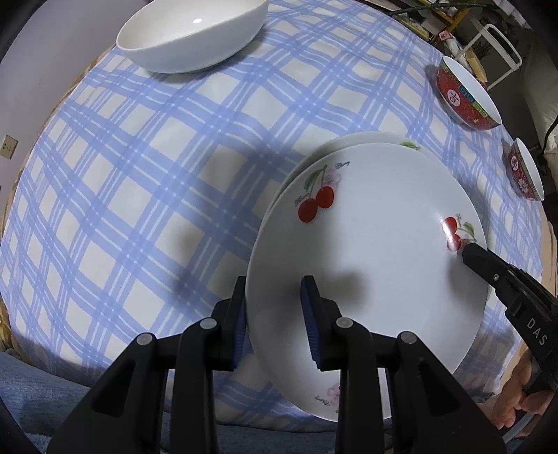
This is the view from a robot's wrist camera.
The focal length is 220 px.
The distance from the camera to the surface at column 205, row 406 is 4.0 centimeters.
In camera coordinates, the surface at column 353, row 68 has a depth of 16.1 centimeters.
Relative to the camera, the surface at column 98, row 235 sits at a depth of 12.6 centimeters.
